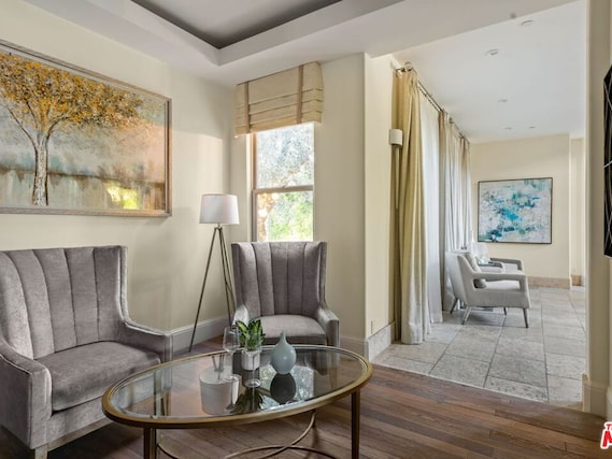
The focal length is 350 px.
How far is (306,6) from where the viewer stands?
2838 mm

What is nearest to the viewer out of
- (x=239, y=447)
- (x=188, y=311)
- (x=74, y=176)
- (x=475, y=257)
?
(x=239, y=447)

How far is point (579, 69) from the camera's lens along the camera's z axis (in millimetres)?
3844

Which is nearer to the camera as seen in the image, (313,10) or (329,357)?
(329,357)

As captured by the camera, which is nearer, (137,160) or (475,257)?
(137,160)

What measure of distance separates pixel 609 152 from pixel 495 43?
6.27 ft

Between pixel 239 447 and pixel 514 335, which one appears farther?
pixel 514 335

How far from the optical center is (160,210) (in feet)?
10.6

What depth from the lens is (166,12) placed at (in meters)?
2.88

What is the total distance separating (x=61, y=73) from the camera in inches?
99.7

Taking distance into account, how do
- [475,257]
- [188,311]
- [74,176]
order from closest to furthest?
[74,176] → [188,311] → [475,257]

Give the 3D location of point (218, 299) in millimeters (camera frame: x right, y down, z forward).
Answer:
(-947, 760, 3818)

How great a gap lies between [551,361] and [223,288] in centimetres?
320

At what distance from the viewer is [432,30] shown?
268 cm

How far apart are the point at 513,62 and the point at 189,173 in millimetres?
3575

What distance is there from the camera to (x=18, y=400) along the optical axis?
161 centimetres

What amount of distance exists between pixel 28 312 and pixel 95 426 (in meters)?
0.77

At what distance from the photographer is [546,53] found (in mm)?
3491

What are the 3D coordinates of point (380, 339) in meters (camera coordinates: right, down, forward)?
(0.70, 1.03, 3.28)

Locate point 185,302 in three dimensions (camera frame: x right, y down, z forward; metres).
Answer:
(-1.19, 0.72, 3.47)

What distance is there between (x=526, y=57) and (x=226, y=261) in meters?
3.77

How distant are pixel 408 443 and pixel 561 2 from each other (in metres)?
2.97

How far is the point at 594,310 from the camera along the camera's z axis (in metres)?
2.15
